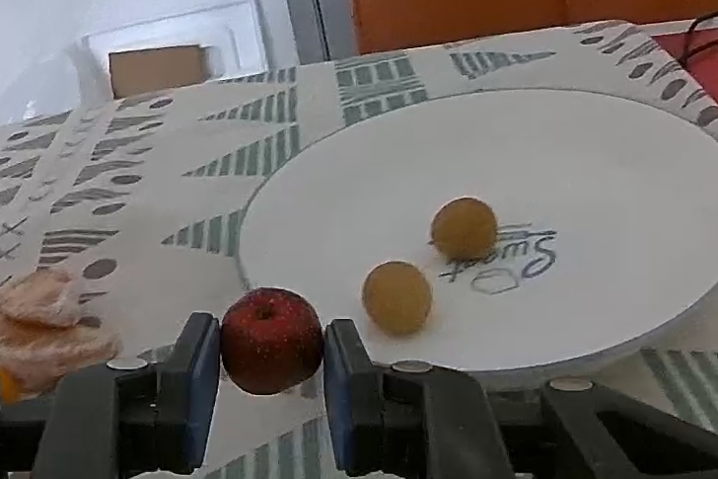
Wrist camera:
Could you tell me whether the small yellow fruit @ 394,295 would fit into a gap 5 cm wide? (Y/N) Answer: Y.
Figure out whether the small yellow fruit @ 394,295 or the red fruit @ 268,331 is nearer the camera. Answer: The red fruit.
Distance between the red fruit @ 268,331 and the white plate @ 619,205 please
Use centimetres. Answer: Approx. 21.9 cm.
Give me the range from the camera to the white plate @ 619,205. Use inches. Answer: Approx. 11.4 in.
